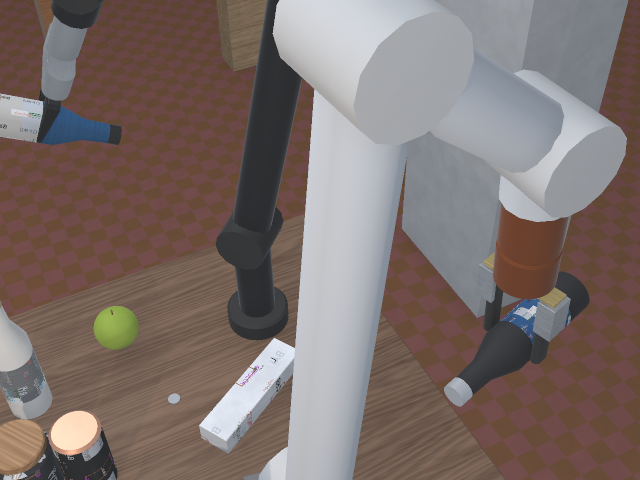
does the camera sit more than 150 centimeters from the can @ <82, 447>
Write 1 for yes and 0 for no.
=> 0
What's the depth of the box @ <249, 396> in this frame? A rough figure will do.
=> Approx. 120 centimeters.
Could you tell me how far apart the can @ <82, 447> and the box @ <249, 396> really are? A rough figure will do.
=> Approx. 25 centimeters.
From the camera, how far is the bottle @ <64, 129>? A rough figure will do.
=> Approx. 119 centimeters.
